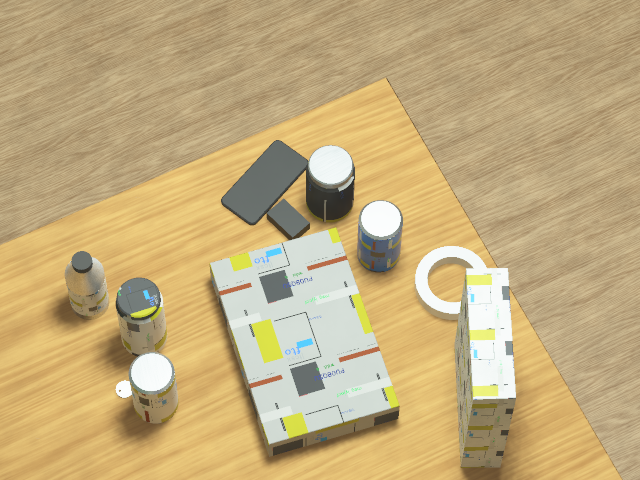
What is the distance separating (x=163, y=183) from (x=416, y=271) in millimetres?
419

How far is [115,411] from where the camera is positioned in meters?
3.38

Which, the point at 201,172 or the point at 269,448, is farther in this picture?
the point at 201,172

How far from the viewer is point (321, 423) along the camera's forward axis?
3.32 metres

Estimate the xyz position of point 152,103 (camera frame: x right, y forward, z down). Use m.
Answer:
(-0.324, 4.443, -0.264)

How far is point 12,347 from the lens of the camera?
11.232 feet

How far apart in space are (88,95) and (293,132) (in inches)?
37.88

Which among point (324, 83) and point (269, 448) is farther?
point (324, 83)

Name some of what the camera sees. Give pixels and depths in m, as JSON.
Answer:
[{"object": "phone", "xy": [264, 182], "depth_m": 3.537}, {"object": "jar", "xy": [141, 316], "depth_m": 3.286}]

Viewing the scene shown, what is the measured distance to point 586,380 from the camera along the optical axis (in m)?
4.20

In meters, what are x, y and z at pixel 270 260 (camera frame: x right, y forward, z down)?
(-0.074, 3.431, 0.031)

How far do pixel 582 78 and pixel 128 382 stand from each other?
4.723 ft

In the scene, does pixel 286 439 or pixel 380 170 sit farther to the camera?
pixel 380 170

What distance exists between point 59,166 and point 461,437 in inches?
52.89

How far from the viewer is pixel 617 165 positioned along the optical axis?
439.3 centimetres

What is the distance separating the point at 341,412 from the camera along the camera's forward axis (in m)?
3.33

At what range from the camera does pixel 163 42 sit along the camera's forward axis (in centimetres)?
450.2

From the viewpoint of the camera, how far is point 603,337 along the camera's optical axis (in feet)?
13.90
